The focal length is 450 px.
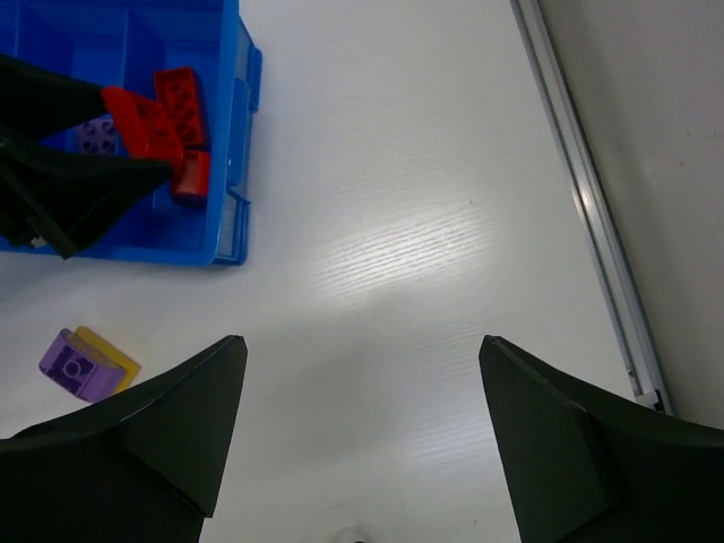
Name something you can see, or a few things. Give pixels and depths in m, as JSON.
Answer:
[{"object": "rail", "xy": [588, 192], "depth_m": 0.381}, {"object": "bin", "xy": [232, 135], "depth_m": 0.314}, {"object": "held red lego", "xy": [143, 122], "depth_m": 0.299}]

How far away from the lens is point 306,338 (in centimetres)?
38.1

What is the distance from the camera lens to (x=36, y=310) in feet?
1.276

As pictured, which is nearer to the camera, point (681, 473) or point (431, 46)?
point (681, 473)

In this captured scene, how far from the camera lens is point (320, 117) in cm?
38.3

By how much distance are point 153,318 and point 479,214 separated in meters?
0.295

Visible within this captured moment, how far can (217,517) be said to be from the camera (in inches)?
15.04

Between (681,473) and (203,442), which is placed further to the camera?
(203,442)

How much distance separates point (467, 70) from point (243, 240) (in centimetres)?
23.9

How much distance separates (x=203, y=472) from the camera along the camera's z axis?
0.108 m

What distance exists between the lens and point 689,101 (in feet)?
0.928

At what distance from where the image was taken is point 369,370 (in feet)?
1.245

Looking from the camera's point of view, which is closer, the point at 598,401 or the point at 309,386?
the point at 598,401

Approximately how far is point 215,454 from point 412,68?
14.02 inches

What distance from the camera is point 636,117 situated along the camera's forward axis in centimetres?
33.4

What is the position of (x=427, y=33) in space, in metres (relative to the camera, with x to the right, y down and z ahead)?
(0.049, -0.210, 0.381)

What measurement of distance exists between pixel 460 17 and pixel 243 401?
38.0 cm

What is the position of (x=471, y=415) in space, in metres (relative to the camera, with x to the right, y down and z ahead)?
(0.085, 0.118, 0.376)
